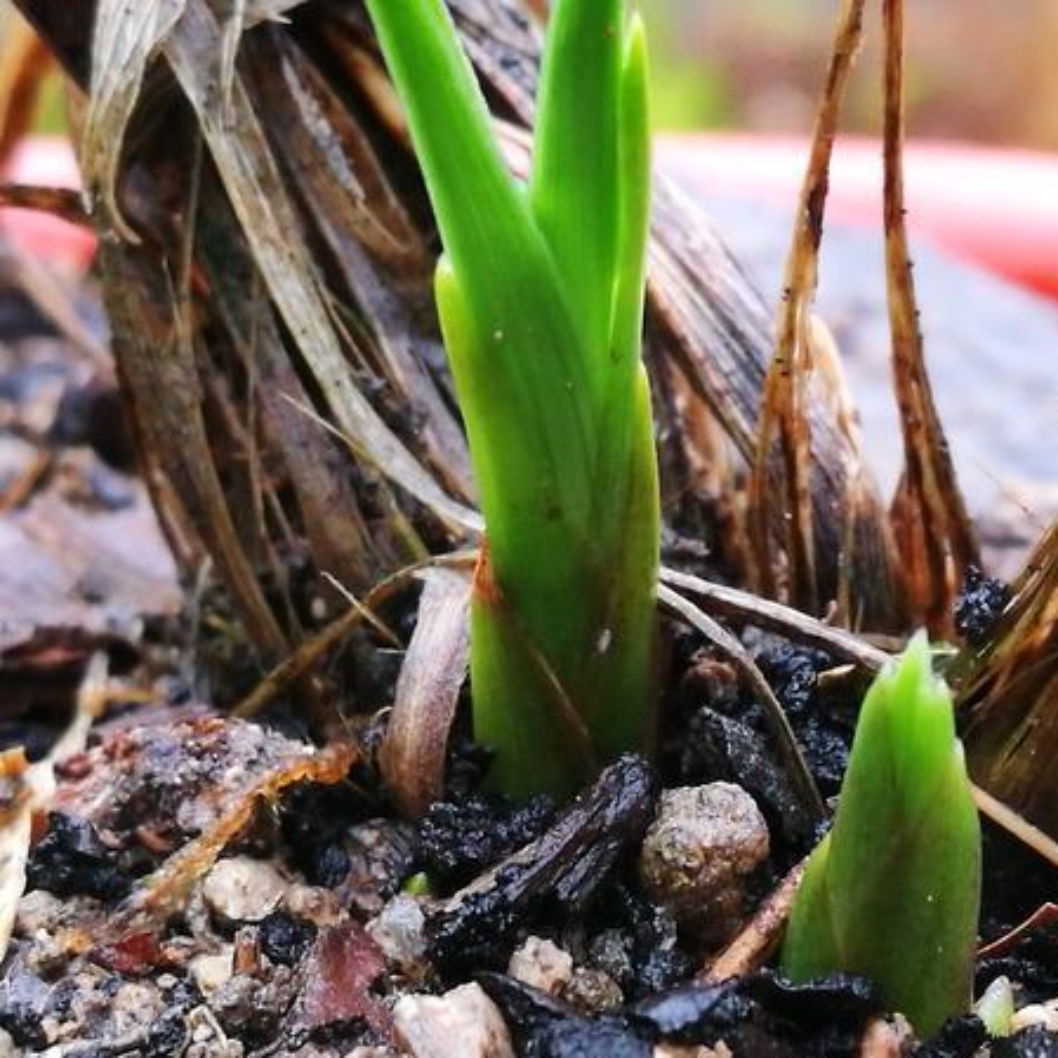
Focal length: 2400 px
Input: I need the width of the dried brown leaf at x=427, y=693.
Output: 0.4 centimeters
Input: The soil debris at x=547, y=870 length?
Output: 1.9 centimeters
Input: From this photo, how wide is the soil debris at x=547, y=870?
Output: 0.6 centimeters
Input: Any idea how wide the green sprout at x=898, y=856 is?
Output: 1.0 centimeters
